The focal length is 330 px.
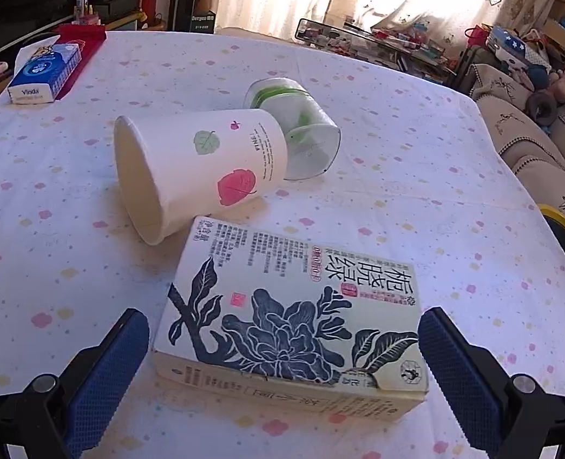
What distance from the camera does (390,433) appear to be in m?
0.13

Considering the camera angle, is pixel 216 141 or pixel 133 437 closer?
pixel 133 437

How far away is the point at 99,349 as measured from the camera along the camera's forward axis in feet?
0.26

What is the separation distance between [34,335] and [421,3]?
2.99 metres

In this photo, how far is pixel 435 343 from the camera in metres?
0.10

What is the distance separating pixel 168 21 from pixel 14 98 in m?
2.25

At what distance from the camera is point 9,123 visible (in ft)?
0.69

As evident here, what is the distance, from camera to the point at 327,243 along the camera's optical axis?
205mm

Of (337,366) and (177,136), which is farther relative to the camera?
(177,136)

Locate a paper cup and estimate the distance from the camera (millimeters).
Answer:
[196,170], 146 millimeters

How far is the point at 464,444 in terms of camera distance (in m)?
0.13

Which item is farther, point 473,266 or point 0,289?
point 473,266

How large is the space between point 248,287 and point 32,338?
0.364ft

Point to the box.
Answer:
(291, 314)

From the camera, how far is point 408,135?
0.34 meters

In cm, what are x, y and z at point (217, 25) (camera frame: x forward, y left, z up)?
(238.1, 54.0, 171.1)

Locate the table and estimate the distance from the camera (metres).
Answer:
[391,190], 0.257 metres

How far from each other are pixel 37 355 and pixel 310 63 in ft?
1.28

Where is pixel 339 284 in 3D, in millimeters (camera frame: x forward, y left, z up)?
(148, -26, -25)

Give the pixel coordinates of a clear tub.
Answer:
[298, 126]

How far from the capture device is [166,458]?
10.7cm
